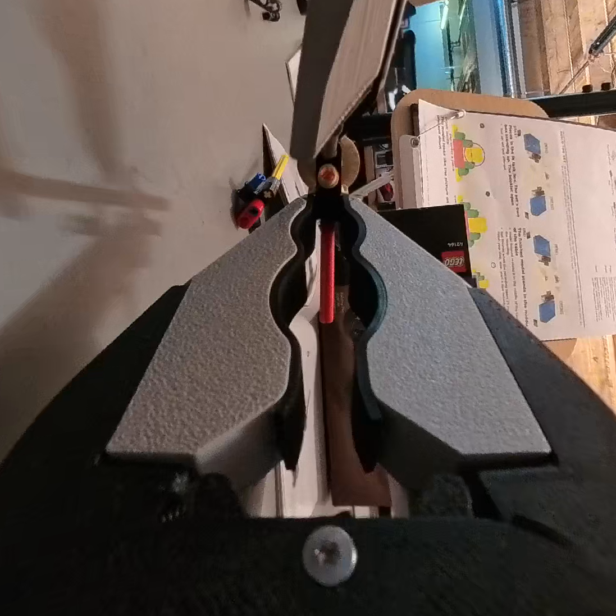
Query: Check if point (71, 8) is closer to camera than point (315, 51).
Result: No
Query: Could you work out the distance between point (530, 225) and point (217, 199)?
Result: 18.5 inches
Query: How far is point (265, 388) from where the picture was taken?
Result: 3.0 inches
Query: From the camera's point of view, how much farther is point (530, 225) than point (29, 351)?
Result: 17.3 inches
